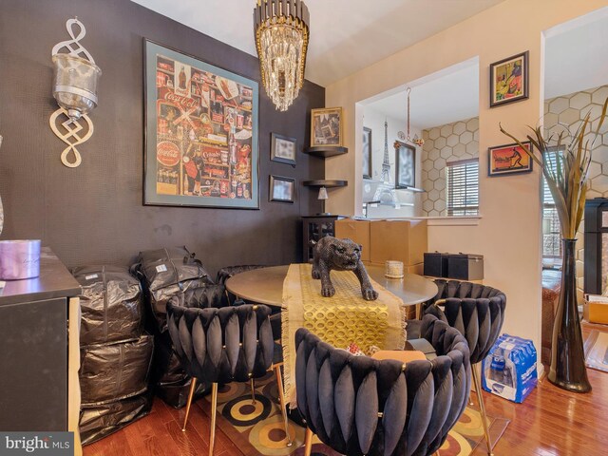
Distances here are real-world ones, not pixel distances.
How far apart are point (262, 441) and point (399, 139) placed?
453 cm

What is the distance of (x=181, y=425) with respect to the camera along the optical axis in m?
1.61

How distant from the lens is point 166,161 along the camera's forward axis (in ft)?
7.64

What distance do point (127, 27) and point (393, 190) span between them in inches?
151

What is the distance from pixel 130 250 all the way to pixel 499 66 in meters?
3.19

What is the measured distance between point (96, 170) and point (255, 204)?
1.33 m

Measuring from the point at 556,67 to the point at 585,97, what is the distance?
0.96 meters

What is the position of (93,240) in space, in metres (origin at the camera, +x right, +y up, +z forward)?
(-1.52, -0.09, 2.04)

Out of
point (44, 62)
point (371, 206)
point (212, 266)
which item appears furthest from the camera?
point (371, 206)

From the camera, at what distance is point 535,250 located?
204 cm

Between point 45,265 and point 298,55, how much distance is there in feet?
5.35

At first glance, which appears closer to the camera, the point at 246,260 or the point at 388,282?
the point at 388,282

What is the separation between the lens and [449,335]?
97 cm

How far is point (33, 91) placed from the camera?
5.98 feet

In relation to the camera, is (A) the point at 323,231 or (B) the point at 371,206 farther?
(B) the point at 371,206

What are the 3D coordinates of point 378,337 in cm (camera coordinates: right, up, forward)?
(31, -45, 116)

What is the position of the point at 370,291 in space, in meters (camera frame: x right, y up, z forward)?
(0.29, -0.28, 1.25)

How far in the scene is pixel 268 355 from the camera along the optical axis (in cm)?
133

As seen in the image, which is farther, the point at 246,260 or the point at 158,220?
the point at 246,260

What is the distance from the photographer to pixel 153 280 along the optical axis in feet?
5.97

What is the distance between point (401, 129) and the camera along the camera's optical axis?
187 inches

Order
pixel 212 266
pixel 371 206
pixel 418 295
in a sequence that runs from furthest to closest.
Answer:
pixel 371 206 > pixel 212 266 > pixel 418 295

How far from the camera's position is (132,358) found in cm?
163
